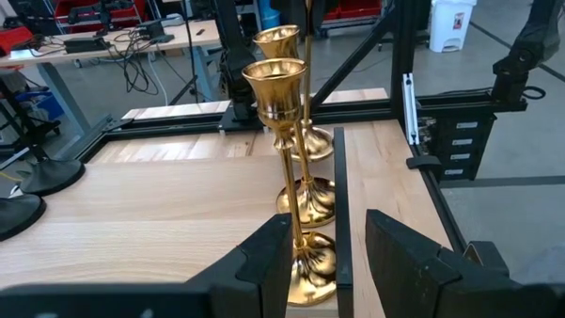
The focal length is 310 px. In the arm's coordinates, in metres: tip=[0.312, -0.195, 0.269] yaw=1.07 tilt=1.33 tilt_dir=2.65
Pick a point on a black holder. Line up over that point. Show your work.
Black holder: at (22, 208)
Going straight down, the gripper lands: below the image
Error right in the image ≈ -0.317 m
Error up in the image ≈ 0.166 m
Image right, in the arm's axes = (cos(yaw), sin(yaw)) = (cos(1.07), sin(1.07)) = (0.480, 0.877)
Image up, in the arm's axes = (-sin(yaw), cos(yaw)) = (-0.877, 0.480)
Move = error right × image right + error up × image up = -0.317 × (0.480, 0.877) + 0.166 × (-0.877, 0.480) = (-0.298, -0.198) m
Target = tip + move = (0.312, -0.195) + (-0.298, -0.198) = (0.014, -0.393) m
Distance to move = √((-0.298)² + (-0.198)²) = 0.358 m
Lined up to begin with (within 0.02 m)? 0.358 ≥ 0.02, so no
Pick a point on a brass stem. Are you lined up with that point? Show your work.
Brass stem: at (285, 151)
Going straight down, the gripper lands: below the image
Error right in the image ≈ -0.021 m
Error up in the image ≈ 0.072 m
Image right, in the arm's axes = (cos(yaw), sin(yaw)) = (cos(1.07), sin(1.07)) = (0.480, 0.877)
Image up, in the arm's axes = (-sin(yaw), cos(yaw)) = (-0.877, 0.480)
Move = error right × image right + error up × image up = -0.021 × (0.480, 0.877) + 0.072 × (-0.877, 0.480) = (-0.073, 0.016) m
Target = tip + move = (0.312, -0.195) + (-0.073, 0.016) = (0.239, -0.179) m
Distance to move = √((-0.073)² + 0.016²) = 0.075 m
Lined up (within 0.02 m)? 0.075 ≥ 0.02, so no
